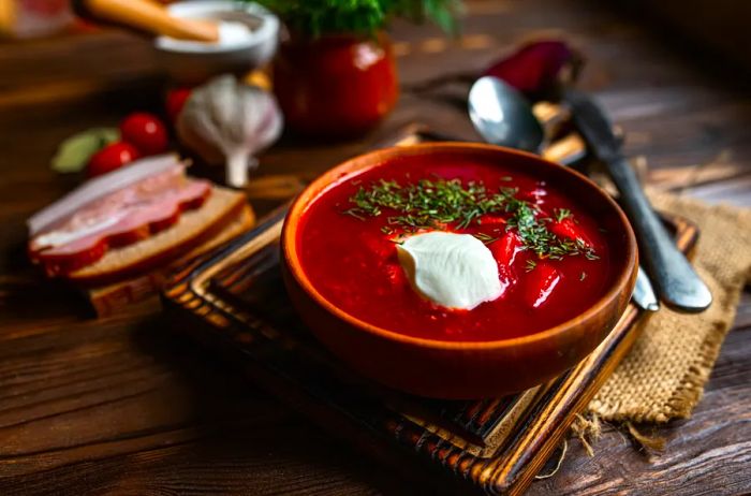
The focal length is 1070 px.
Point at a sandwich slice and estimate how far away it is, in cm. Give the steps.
Position in the image: (133, 230)
Endpoints: (32, 258), (245, 198)
Apparent size = sqrt((245 - 32)^2 + (258 - 198)^2) = 221 px
Real size ≈ 11.2 cm
Distance from the camera = focal length * real size / apparent size = 1070 * 11.2 / 221 = 54.2 cm
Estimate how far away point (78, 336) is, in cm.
50.8
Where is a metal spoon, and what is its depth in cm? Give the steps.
Position in the image: (529, 136)
Endpoints: (477, 81), (658, 308)
Apparent size = sqrt((658 - 477)^2 + (308 - 81)^2) = 290 px
Real size ≈ 16.3 cm
Distance from the camera = focal length * real size / apparent size = 1070 * 16.3 / 290 = 60.1 cm
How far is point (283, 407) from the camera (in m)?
0.468
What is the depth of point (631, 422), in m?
0.460
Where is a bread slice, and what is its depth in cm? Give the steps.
Position in the image: (167, 242)
Endpoints: (77, 285), (245, 201)
Apparent size = sqrt((245 - 77)^2 + (285 - 201)^2) = 188 px
Real size ≈ 9.4 cm
Distance from the camera = focal length * real size / apparent size = 1070 * 9.4 / 188 = 53.5 cm
